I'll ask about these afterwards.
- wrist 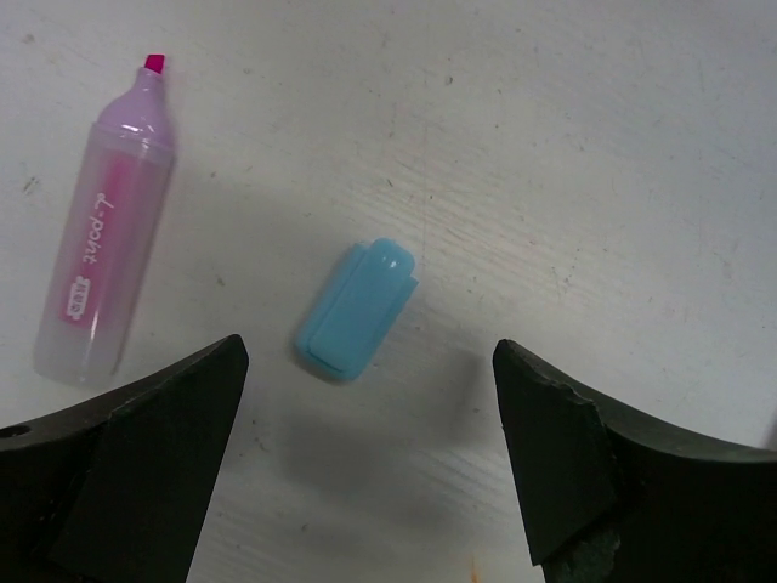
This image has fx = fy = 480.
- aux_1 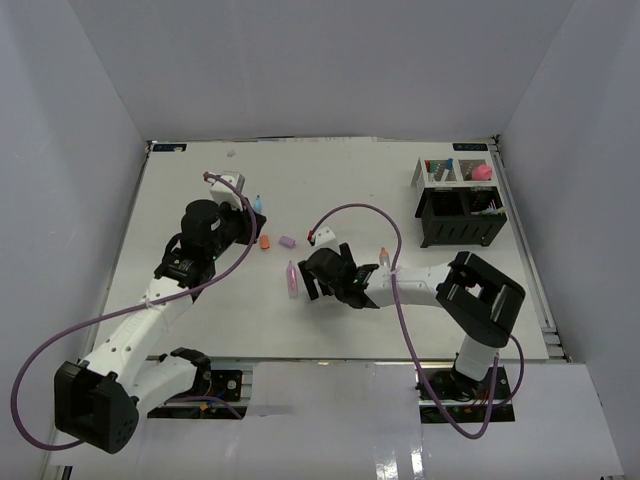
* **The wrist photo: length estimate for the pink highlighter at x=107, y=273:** 10.6 centimeters
